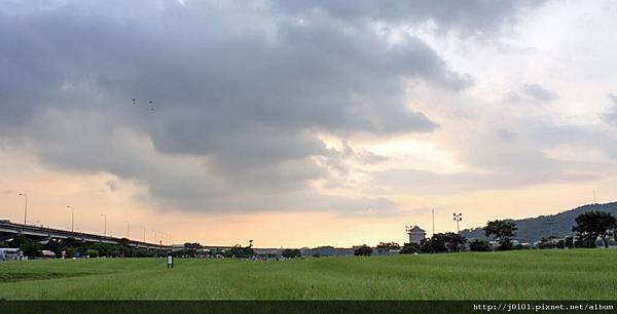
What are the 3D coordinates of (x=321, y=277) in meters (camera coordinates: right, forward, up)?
(0.86, 41.72, -8.11)

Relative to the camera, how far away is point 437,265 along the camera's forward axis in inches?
2282

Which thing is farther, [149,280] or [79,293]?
[149,280]

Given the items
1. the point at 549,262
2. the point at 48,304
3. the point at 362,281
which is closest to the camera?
the point at 48,304

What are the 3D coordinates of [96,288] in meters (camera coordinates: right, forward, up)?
(-12.07, 35.34, -7.51)

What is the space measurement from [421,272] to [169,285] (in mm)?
18915

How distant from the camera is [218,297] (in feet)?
89.0

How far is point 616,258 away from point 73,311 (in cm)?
5134

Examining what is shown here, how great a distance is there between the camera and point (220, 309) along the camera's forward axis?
21.1m

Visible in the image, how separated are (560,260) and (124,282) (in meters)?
40.4

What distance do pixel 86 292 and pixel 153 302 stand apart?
31.6 ft

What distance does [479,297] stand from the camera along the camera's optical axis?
78.5ft

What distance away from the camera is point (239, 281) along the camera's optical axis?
3922cm

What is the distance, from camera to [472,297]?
79.4 ft

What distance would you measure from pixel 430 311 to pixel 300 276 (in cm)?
2465

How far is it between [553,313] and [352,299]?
8.26 m

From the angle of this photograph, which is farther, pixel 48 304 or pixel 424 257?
pixel 424 257

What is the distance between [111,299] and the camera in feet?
90.9

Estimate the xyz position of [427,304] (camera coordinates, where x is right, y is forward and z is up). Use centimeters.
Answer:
(412, 2158, -512)

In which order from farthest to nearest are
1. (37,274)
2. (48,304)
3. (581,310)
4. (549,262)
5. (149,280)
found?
(37,274) → (549,262) → (149,280) → (48,304) → (581,310)

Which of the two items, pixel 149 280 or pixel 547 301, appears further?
pixel 149 280

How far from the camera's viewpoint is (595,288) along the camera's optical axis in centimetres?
2770

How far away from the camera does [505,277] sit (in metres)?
37.0
